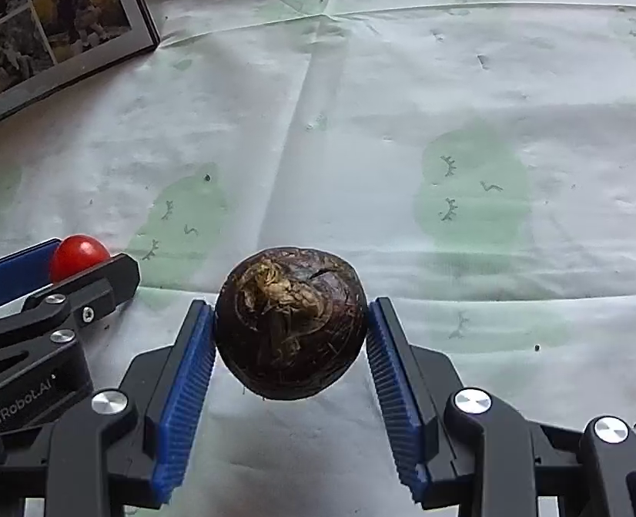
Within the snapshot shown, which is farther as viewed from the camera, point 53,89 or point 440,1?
point 53,89

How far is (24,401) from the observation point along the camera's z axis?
95 mm

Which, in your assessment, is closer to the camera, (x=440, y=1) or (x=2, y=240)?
(x=2, y=240)

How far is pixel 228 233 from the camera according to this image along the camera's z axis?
0.189m

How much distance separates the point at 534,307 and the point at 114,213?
0.610 ft

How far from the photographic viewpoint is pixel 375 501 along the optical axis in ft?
0.401

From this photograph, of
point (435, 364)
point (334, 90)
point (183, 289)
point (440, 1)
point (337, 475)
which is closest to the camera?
point (435, 364)

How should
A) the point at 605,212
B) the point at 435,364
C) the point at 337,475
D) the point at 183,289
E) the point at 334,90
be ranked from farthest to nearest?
the point at 334,90, the point at 183,289, the point at 605,212, the point at 337,475, the point at 435,364

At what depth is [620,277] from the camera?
137mm

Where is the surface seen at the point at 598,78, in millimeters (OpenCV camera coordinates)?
(137, -81, 187)

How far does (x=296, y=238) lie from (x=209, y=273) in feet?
0.119

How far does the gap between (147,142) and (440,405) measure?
210mm

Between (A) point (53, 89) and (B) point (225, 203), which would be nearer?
(B) point (225, 203)

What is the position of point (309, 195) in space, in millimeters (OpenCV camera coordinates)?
(-4, -25, 189)

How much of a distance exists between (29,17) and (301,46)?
0.214m

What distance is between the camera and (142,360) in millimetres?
96

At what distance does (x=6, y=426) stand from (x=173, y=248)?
4.45 inches

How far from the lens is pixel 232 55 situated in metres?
0.264

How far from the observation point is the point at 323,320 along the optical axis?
0.370 feet

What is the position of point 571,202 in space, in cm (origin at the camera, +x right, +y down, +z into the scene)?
(9.5, -1.8, 15.8)

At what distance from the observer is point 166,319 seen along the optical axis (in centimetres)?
17.4

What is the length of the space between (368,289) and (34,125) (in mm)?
275

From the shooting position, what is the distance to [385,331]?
109mm
